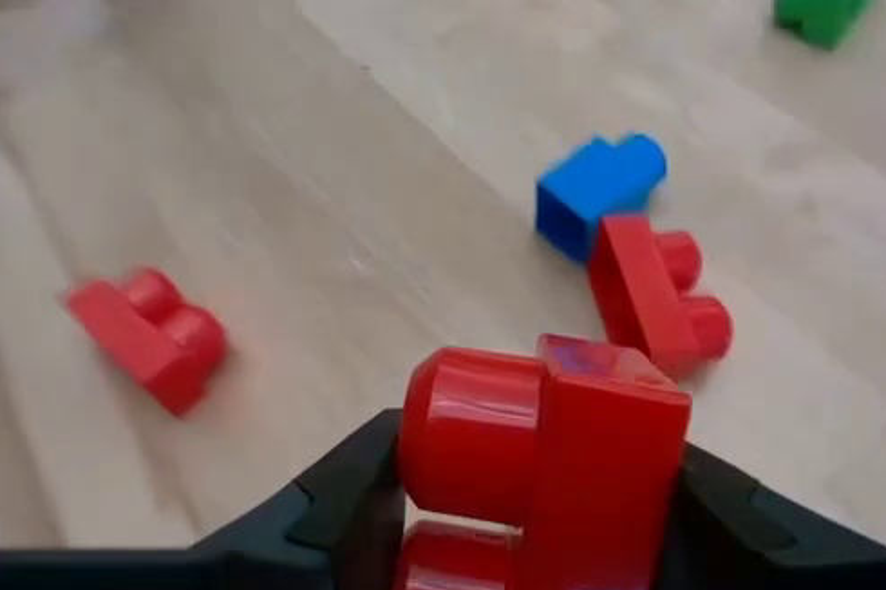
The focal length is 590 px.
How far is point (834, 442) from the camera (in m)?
0.215
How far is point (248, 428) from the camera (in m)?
0.242
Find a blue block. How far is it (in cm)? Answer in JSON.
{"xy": [601, 183], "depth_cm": 24.3}
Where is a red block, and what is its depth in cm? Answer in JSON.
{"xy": [163, 337], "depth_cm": 23.2}
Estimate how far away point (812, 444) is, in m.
0.215
